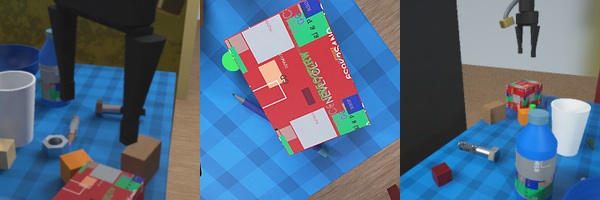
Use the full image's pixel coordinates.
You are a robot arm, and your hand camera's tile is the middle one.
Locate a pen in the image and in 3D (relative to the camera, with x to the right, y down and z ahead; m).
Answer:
(262, 114), at (-0.043, 0.017, 0.292)

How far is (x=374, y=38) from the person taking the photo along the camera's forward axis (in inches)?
10.42

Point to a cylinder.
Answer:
(229,62)

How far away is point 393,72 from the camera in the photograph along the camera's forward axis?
0.910ft

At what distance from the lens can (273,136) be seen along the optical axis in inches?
12.26

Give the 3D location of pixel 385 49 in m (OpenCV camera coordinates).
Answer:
(0.090, -0.053, 0.268)

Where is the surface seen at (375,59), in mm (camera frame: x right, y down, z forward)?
(81, -43, 273)

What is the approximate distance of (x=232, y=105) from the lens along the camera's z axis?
0.298 meters

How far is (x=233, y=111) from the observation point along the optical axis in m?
0.301

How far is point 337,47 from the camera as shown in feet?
0.611

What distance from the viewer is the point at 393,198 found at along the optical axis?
4.235 feet

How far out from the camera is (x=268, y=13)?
0.850 feet

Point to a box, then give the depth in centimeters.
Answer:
(299, 76), 19.6 centimeters
